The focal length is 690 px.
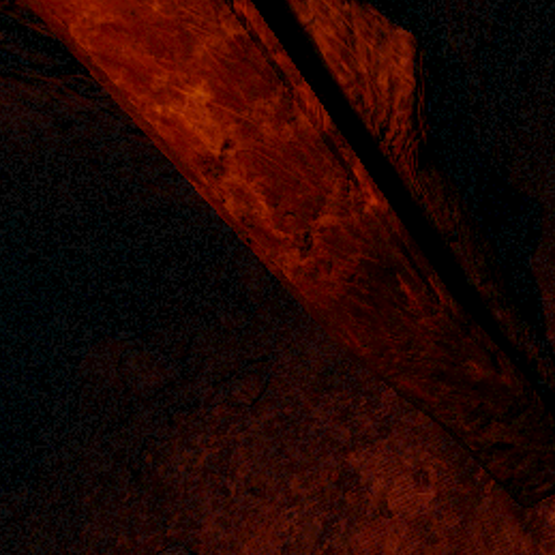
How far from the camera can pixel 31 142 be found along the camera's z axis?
371cm

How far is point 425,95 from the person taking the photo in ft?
4.30

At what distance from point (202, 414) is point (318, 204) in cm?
214

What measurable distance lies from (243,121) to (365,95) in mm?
321

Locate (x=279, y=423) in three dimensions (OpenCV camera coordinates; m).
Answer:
(0.03, 0.61, 2.89)

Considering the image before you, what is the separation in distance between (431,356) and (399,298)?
0.69 ft

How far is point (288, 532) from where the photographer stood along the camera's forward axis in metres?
2.53

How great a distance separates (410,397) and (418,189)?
465mm

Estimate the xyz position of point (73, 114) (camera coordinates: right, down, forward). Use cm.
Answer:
(-84, -69, 338)

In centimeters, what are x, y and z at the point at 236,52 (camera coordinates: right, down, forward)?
(-4, -29, 97)

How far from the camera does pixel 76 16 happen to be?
36.5 inches

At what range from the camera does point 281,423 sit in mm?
2891

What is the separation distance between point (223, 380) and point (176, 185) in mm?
1025

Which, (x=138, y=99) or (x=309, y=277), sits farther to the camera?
(x=309, y=277)

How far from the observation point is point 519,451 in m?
1.79

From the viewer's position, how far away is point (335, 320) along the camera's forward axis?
4.26 ft

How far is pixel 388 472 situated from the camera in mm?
2495

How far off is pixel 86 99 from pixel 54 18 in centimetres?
241

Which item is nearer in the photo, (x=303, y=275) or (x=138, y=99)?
(x=138, y=99)

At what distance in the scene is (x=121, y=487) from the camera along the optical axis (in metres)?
3.08
